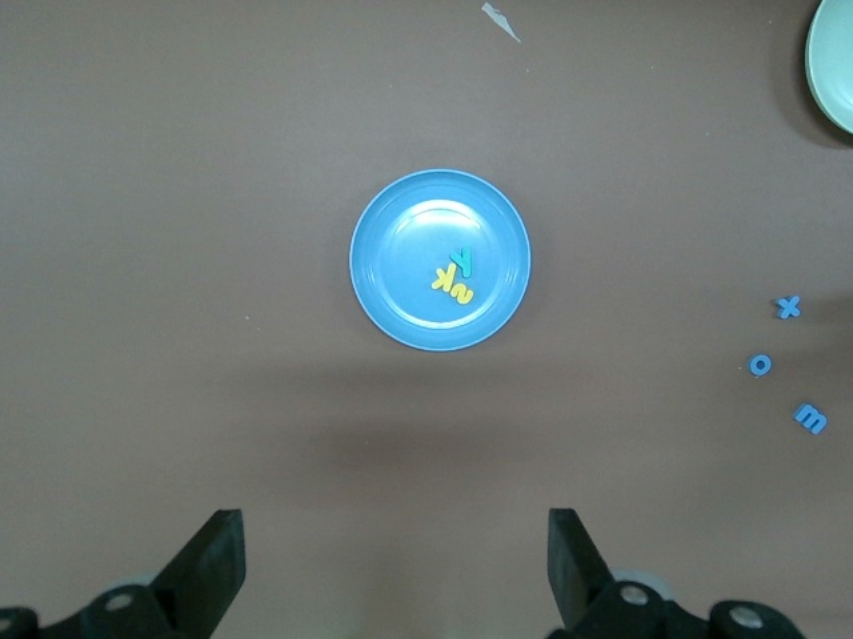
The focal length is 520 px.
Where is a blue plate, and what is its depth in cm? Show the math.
Location: (440, 252)
Edge pixels: (440, 169), (440, 350)
Size in pixels = 350 − 169 = 181 px
Physical size ≈ 19.9 cm
Depth = focal length × physical size ÷ size in pixels = 520 × 19.9 ÷ 181 = 57.2 cm
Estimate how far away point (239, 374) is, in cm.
60.4
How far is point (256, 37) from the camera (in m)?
0.546
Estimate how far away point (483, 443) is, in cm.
62.5
